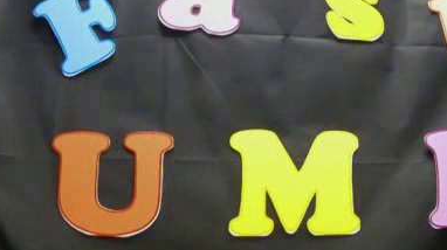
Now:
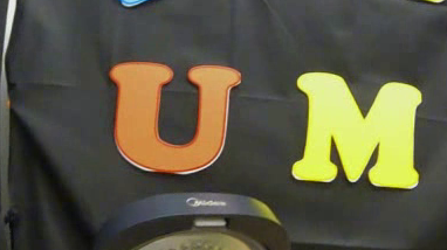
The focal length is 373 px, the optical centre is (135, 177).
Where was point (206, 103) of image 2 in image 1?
[142, 169]
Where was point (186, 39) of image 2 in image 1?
[122, 106]
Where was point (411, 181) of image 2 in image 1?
[352, 227]
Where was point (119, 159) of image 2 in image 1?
[64, 224]
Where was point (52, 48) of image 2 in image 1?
[0, 119]
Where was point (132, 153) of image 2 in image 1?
[75, 219]
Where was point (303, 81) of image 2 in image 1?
[236, 140]
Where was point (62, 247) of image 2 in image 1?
out of view
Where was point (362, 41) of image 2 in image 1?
[294, 92]
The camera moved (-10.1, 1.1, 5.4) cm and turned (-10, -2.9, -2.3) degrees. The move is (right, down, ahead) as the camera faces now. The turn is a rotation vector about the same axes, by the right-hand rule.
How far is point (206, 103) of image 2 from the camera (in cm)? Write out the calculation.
Match in image 1: (142, 169)
Lens distortion: too large to triangulate
Depth by eye ≈ 87.2 cm
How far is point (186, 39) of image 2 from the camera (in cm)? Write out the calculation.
Match in image 1: (122, 106)
Lens distortion: too large to triangulate
Depth by eye ≈ 86.4 cm
